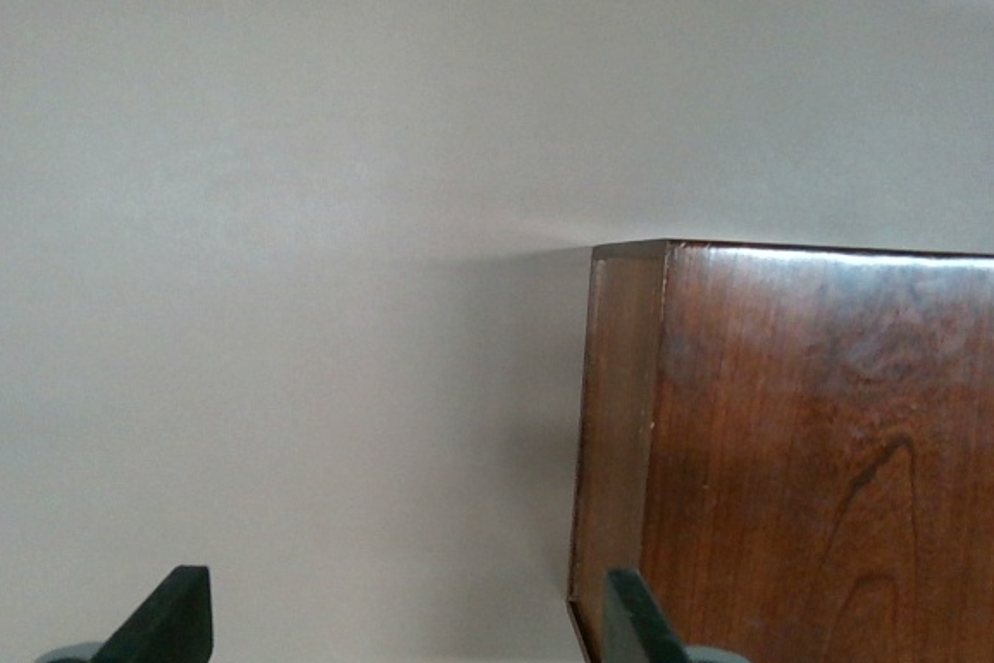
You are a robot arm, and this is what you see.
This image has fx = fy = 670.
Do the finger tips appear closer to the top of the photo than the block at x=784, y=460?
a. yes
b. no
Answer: b
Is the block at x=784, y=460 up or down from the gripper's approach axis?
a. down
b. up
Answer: a
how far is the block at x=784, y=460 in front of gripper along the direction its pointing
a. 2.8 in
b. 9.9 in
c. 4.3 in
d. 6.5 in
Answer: b
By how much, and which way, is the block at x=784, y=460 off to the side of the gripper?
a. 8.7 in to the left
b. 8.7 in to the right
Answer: b
